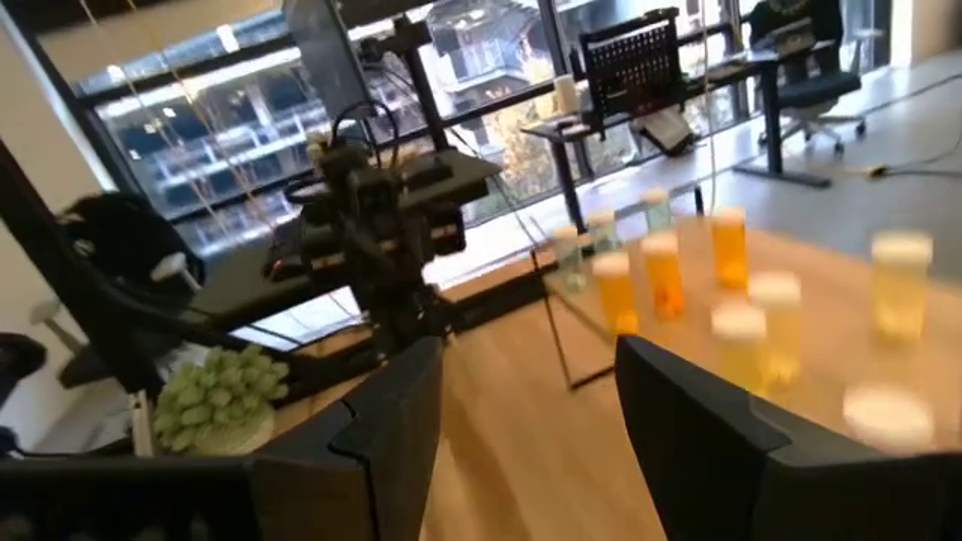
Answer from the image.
Determine the axial distance between the fingertips and the white cap at (x=740, y=323).
A. 254 millimetres
B. 70 millimetres
C. 37 millimetres
D. 133 millimetres
-> D
does the tool need to go right to center on the bottle at (x=899, y=247)
A. No
B. Yes
-> B
What forward distance along the gripper's axis separates the fingertips from the bottle at (x=899, y=247)?
A. 100 millimetres
B. 161 millimetres
-> B
The white cap at (x=740, y=323) sideways from the fingers: how far?
A. left 120 millimetres
B. right 120 millimetres
-> B
